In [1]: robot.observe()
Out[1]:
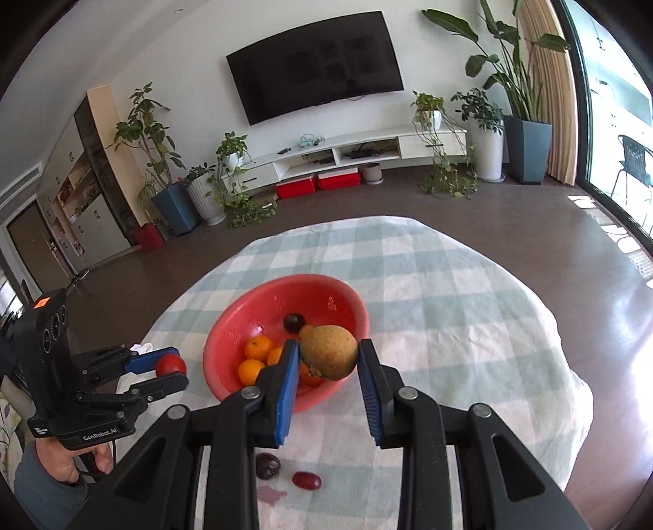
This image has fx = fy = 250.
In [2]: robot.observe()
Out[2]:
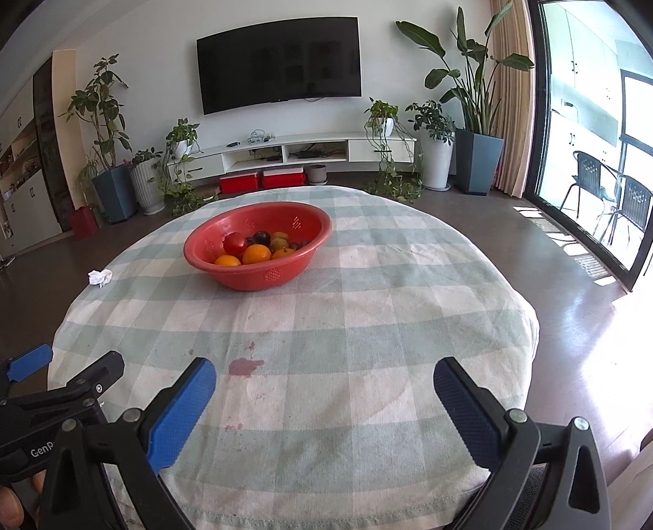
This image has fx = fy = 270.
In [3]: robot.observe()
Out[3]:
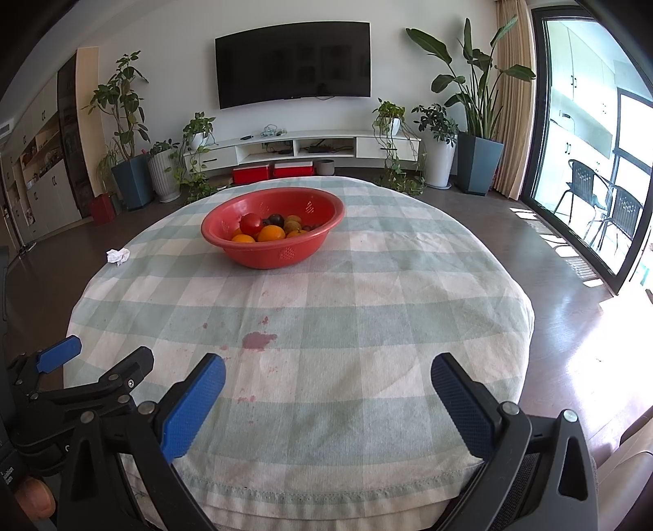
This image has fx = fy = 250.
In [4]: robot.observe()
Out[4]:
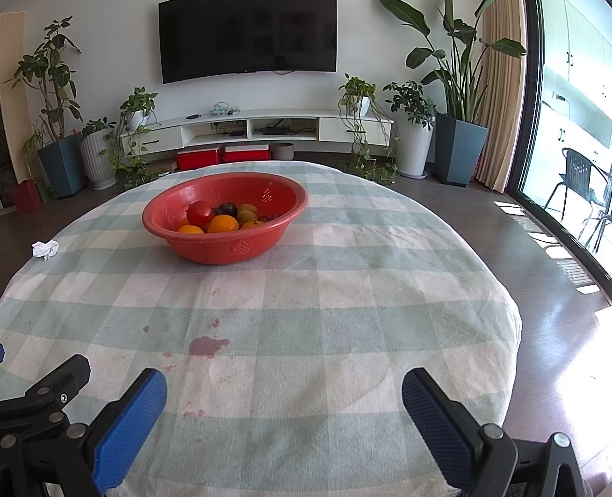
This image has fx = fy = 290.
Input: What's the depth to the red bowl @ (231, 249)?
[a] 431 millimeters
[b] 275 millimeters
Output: b
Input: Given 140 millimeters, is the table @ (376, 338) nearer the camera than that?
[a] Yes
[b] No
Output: b
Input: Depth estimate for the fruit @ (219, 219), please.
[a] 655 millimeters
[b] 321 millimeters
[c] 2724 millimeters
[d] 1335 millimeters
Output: b
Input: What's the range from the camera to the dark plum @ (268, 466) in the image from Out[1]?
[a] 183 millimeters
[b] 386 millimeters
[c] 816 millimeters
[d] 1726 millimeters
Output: a
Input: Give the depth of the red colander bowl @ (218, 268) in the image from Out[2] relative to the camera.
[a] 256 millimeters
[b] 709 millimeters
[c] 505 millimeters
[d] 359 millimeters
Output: a
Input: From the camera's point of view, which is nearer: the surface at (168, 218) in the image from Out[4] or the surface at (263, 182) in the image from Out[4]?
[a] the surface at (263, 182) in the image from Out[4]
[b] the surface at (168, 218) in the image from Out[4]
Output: b
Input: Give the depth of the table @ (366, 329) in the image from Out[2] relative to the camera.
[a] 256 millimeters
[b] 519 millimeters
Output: a
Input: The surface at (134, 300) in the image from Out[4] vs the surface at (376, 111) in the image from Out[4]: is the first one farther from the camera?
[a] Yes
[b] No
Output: b
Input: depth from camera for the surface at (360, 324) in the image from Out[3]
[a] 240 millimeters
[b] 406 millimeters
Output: a
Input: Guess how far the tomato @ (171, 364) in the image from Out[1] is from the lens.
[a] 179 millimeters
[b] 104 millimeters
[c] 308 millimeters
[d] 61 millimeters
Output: a
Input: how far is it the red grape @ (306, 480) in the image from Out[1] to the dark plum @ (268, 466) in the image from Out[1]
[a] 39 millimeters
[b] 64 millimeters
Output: a
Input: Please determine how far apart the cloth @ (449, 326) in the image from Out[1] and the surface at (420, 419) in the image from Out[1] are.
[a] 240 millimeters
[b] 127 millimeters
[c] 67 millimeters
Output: a
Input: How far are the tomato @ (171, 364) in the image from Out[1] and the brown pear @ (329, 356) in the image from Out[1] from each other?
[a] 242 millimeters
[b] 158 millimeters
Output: b
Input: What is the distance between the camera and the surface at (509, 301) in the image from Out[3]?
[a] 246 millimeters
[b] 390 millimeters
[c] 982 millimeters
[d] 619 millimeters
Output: a
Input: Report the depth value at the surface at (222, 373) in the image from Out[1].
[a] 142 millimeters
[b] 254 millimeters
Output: b
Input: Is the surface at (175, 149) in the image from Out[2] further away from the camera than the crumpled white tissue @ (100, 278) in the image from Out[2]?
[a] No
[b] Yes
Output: b
